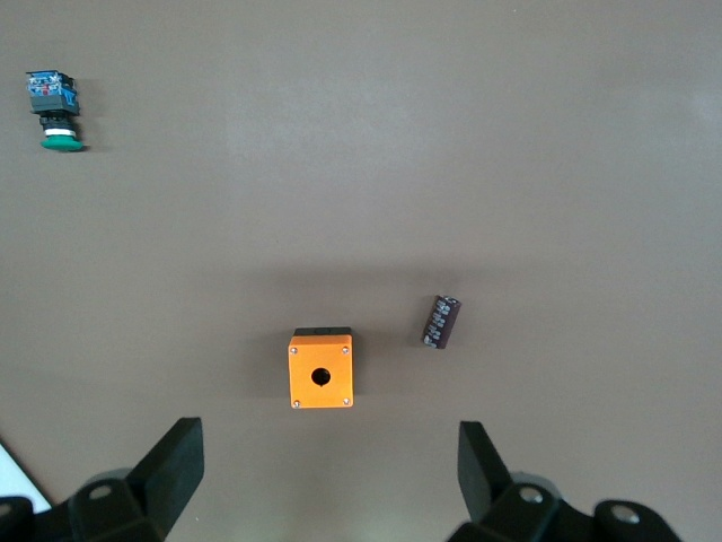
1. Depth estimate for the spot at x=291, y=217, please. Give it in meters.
0.525 meters
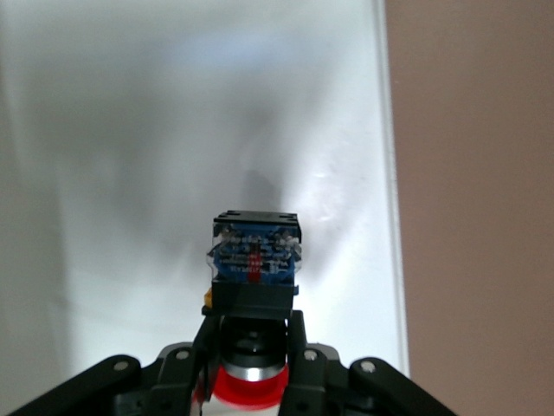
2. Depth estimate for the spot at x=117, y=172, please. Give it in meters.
0.190 meters
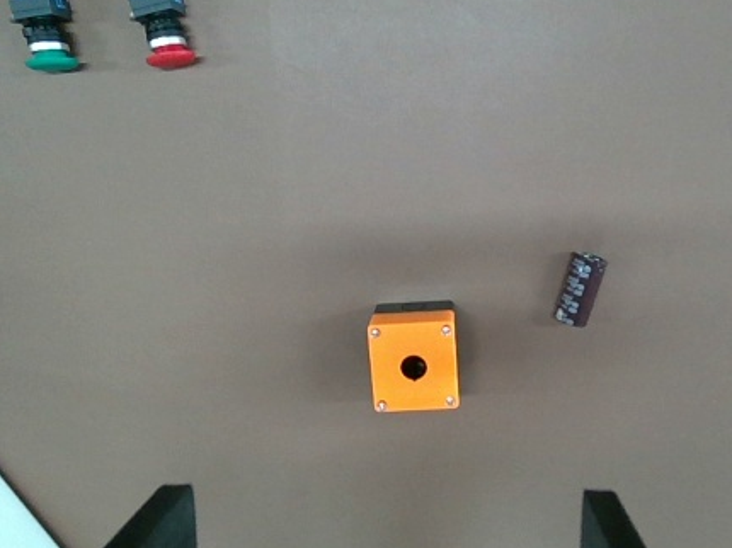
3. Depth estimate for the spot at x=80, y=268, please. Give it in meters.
0.630 meters
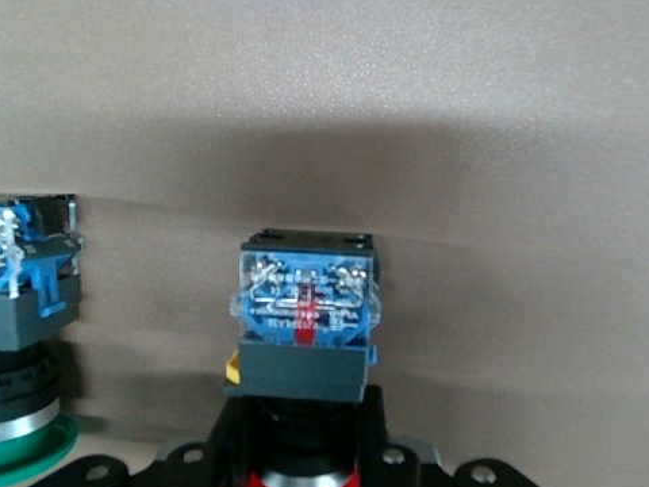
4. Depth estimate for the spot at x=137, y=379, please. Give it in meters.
0.168 meters
